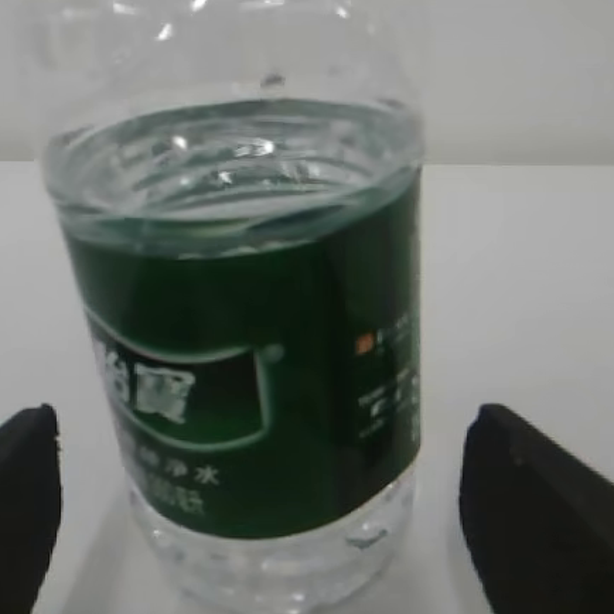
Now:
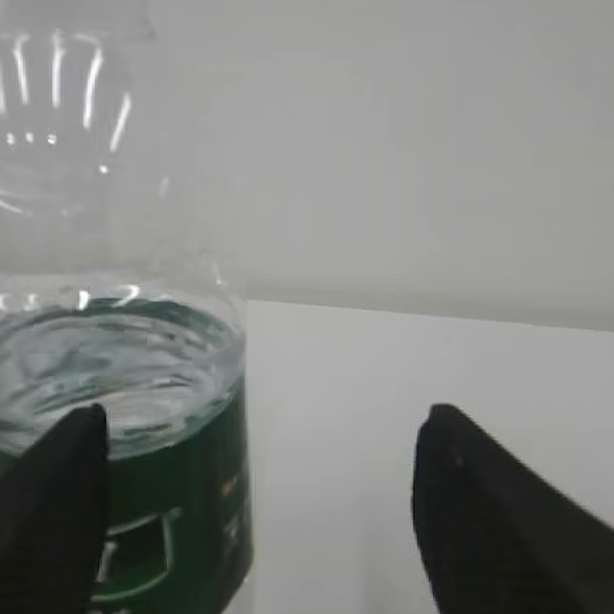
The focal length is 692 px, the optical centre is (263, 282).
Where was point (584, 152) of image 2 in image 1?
out of view
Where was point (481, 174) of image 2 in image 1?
out of view
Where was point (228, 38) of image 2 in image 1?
out of view
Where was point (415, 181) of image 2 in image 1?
[560, 15]
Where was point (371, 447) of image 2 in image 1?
[537, 296]
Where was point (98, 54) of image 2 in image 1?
out of view
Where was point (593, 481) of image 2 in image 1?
out of view
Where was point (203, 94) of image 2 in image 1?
out of view
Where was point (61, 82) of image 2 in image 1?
out of view
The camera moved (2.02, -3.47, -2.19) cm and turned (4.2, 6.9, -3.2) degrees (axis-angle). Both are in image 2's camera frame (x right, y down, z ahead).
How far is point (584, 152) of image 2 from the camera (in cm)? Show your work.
Same point in image 1: out of view, so can't triangulate
Depth by eye ~ 31.9 cm
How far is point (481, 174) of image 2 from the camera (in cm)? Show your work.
Same point in image 1: out of view, so can't triangulate
Depth by eye ~ 33.0 cm
